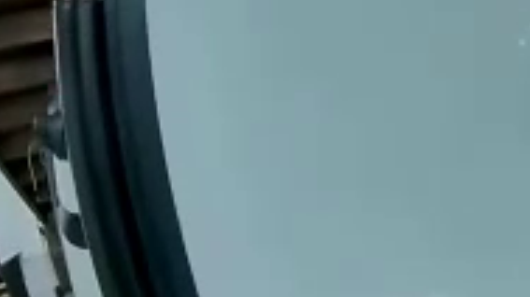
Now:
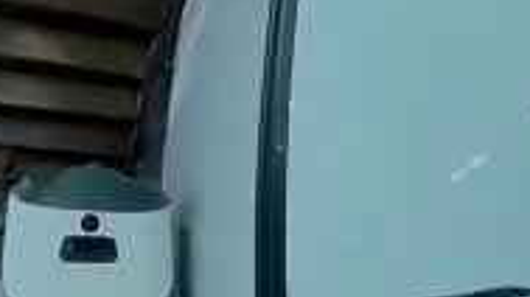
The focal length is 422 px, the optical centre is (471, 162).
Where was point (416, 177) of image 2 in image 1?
out of view
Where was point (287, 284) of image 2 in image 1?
out of view
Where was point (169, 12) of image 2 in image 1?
out of view
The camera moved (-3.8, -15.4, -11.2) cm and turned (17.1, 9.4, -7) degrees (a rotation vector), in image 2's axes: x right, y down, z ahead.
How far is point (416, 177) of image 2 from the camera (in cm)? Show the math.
Same point in image 1: out of view, so can't triangulate
Estimated depth ≈ 32.6 cm
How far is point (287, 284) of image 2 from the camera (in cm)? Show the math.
Same point in image 1: out of view, so can't triangulate
Estimated depth ≈ 26.7 cm
